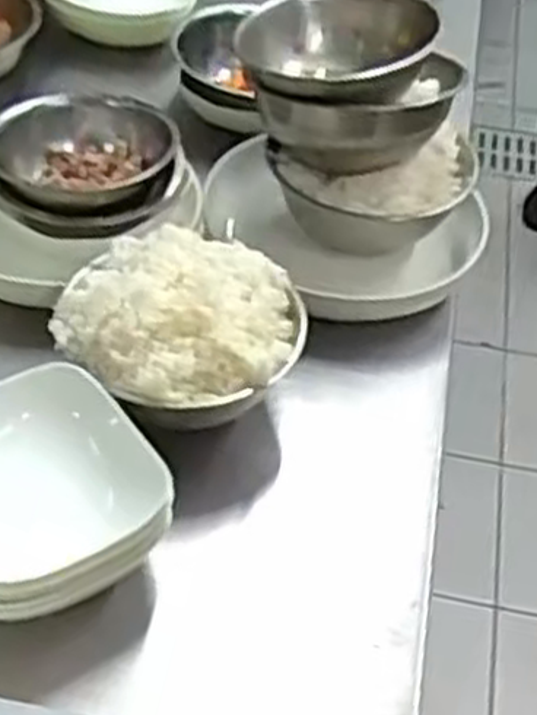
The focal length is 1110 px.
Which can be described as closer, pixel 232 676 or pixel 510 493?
pixel 232 676

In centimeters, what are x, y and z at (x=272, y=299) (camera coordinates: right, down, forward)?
(0.2, -4.0, 78.7)

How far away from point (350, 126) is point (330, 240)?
4.05 inches

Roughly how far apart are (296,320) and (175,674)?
0.271m

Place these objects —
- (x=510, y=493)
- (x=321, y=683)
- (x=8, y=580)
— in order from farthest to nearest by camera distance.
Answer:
1. (x=510, y=493)
2. (x=321, y=683)
3. (x=8, y=580)

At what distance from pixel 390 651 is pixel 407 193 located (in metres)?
0.381

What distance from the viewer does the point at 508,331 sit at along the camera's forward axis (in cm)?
204.2

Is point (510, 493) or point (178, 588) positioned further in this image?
point (510, 493)

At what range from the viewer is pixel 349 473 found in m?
0.812

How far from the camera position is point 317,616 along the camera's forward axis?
2.309ft

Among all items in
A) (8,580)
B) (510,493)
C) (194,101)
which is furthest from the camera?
(510,493)

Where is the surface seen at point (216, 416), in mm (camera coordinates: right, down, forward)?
(-35, 40, 755)

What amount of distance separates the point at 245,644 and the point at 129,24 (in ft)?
2.231

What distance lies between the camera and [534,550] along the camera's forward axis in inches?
67.93

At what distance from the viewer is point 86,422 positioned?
0.694m

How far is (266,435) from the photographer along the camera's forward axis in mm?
811

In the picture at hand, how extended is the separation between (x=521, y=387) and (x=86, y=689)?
1.451m

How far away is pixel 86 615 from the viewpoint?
0.672m

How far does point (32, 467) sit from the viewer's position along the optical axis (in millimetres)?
659

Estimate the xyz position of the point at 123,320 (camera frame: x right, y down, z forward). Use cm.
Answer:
(-9.5, -2.4, 72.8)

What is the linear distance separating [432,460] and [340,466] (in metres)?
0.067

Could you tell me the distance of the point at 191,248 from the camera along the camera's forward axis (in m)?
0.792
